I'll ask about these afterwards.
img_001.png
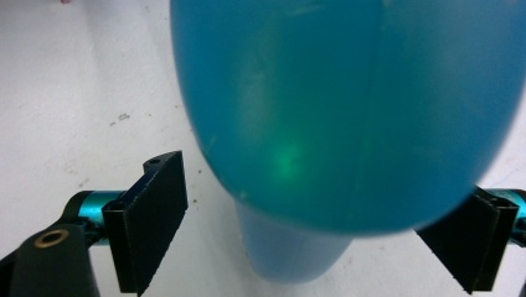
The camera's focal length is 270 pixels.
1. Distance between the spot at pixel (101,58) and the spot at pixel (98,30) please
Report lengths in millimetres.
About 43 mm
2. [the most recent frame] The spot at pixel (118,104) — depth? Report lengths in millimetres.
About 222 mm
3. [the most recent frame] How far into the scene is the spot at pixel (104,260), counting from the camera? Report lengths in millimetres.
About 164 mm
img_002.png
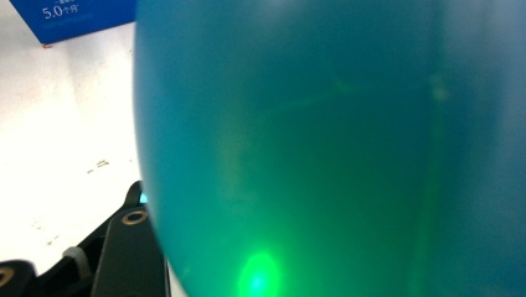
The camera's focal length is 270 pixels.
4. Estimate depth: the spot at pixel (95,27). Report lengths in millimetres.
About 302 mm
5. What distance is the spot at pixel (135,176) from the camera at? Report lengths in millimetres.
About 196 mm
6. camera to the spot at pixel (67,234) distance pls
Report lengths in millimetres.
About 171 mm
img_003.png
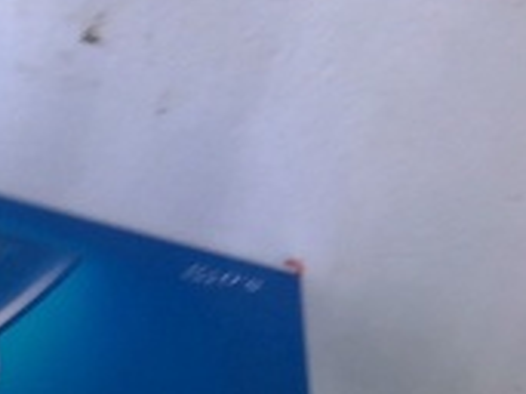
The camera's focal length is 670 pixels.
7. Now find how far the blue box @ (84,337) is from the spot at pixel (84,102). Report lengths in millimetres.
About 121 mm
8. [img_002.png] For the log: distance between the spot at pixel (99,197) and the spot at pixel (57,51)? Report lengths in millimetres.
About 199 mm
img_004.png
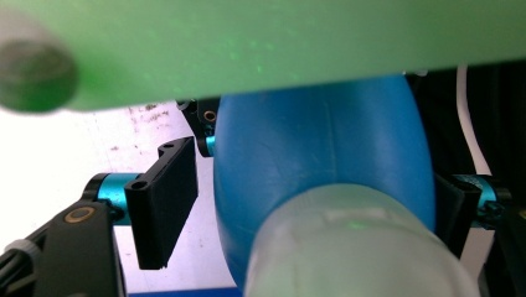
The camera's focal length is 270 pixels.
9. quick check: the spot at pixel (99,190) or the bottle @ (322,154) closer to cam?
The bottle @ (322,154)
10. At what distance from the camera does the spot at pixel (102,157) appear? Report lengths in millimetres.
About 276 mm
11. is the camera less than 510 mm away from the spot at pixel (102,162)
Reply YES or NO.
YES
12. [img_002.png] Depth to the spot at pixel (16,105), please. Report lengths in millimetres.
About 237 mm
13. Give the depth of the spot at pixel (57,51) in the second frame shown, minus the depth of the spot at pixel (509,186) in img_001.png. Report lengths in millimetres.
101 mm
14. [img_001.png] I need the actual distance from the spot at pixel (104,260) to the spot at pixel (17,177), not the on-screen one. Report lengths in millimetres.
About 96 mm
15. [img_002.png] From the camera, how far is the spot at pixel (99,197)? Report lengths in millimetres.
About 186 mm
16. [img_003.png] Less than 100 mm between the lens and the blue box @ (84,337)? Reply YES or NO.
NO
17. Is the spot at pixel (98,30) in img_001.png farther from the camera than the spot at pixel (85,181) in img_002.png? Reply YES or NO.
YES
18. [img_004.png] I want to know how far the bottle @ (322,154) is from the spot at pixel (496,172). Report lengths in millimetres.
About 378 mm
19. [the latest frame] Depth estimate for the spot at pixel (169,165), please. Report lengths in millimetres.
About 94 mm
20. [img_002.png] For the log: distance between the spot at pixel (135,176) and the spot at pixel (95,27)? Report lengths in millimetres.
About 212 mm
